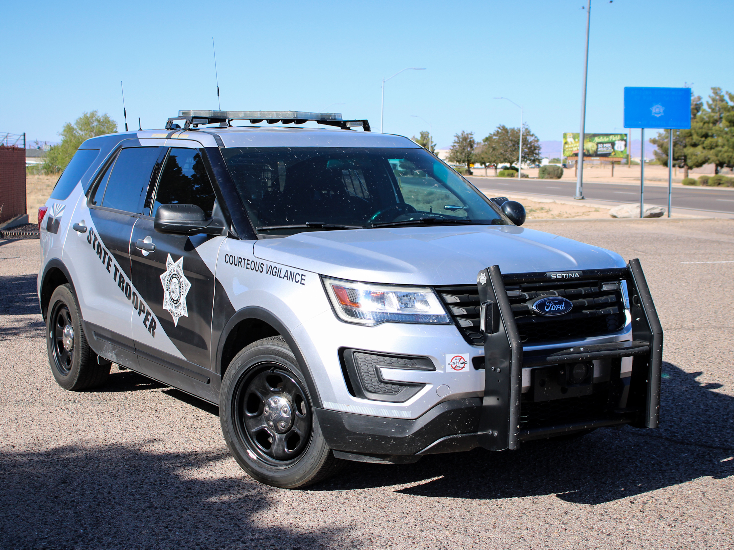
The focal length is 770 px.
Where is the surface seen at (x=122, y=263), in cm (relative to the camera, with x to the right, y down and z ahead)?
(-163, -8, 511)

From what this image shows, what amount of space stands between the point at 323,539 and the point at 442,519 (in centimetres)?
61

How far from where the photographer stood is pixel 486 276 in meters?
3.49

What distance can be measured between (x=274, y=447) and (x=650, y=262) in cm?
1118

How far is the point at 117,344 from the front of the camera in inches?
206

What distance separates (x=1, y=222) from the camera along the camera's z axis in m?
20.1

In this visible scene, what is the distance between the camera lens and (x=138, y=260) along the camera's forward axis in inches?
194

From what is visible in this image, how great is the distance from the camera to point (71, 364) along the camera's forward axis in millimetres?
5836

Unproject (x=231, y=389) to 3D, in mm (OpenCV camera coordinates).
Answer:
(-720, 610, 4086)

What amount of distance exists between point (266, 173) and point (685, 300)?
7116 mm

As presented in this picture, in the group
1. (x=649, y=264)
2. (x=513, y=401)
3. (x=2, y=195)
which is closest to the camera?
(x=513, y=401)

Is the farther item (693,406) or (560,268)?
(693,406)

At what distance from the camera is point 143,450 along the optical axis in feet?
15.0

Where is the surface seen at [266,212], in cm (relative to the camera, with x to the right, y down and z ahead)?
(-57, -35, 433)

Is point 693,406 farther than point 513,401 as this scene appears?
Yes

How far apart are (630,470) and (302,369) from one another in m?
2.01

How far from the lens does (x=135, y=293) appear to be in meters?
4.99

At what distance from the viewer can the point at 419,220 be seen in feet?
15.2

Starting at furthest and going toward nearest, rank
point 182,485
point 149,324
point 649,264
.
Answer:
point 649,264 > point 149,324 > point 182,485

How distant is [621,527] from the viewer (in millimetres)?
3614

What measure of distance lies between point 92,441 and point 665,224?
65.0ft

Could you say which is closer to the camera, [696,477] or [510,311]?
[510,311]

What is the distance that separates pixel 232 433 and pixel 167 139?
2.08m
